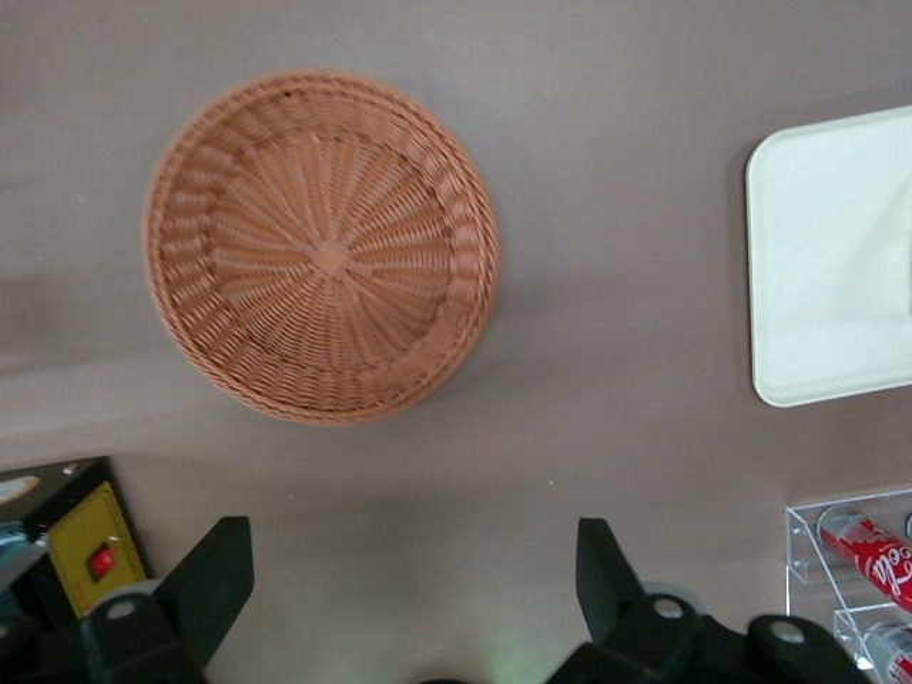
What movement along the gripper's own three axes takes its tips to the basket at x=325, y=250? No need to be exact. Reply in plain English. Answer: To bring the fingertips to the basket at x=325, y=250, the gripper must move 11 cm left, 8 cm up and 35 cm forward.
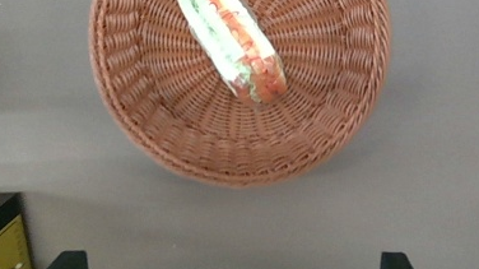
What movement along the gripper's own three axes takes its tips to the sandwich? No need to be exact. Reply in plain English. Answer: To bring the fingertips to the sandwich, the gripper must move 2 cm left, 6 cm up and 28 cm forward.
